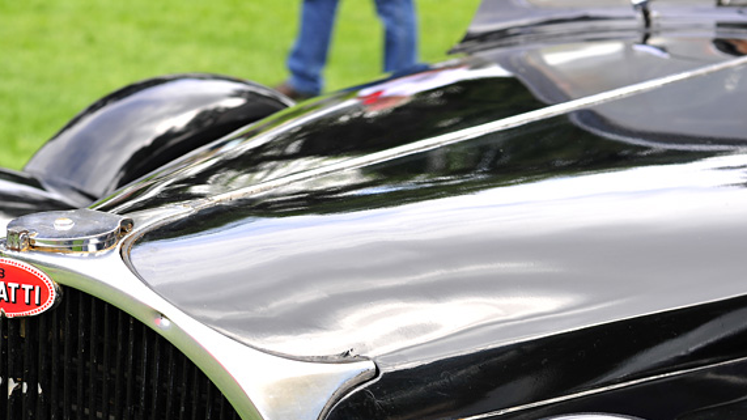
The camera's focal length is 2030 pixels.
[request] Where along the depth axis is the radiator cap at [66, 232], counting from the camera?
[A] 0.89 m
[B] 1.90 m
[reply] B
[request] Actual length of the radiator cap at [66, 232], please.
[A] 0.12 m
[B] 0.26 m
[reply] A
